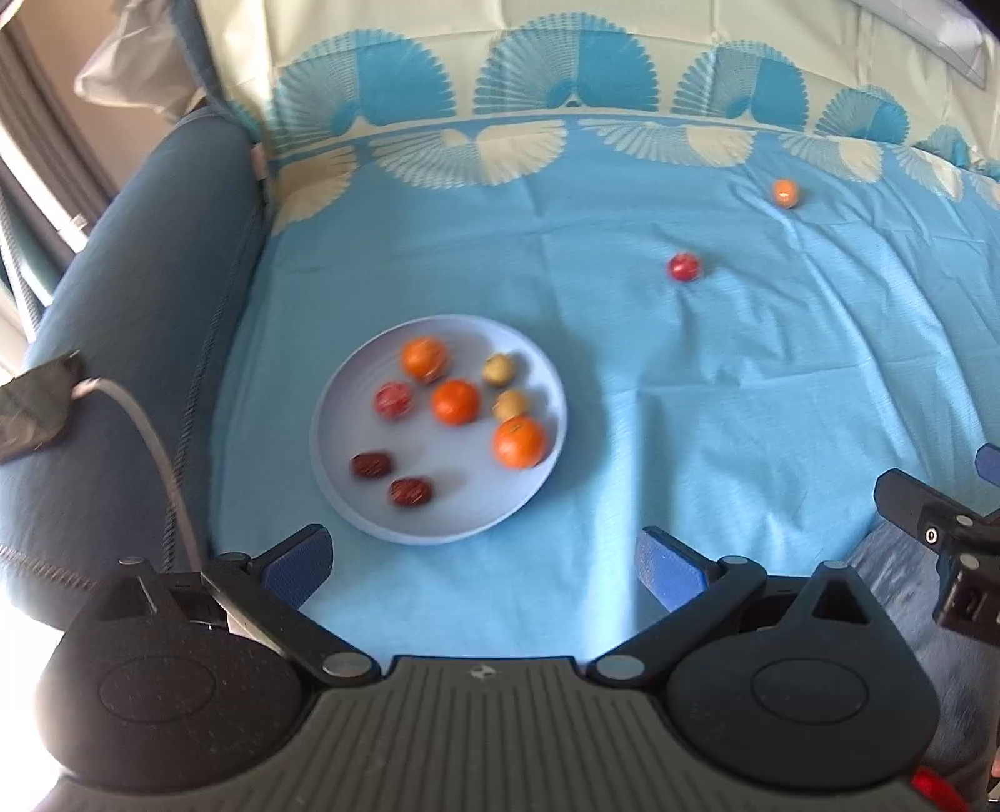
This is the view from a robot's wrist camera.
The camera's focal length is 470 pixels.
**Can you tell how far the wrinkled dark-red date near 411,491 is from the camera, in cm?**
33.5

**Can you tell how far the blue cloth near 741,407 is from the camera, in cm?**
35.7

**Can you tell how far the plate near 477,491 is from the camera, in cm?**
34.6

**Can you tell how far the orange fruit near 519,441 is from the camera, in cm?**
33.6

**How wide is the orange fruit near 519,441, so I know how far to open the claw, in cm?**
3.9

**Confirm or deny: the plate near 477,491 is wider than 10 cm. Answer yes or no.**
yes

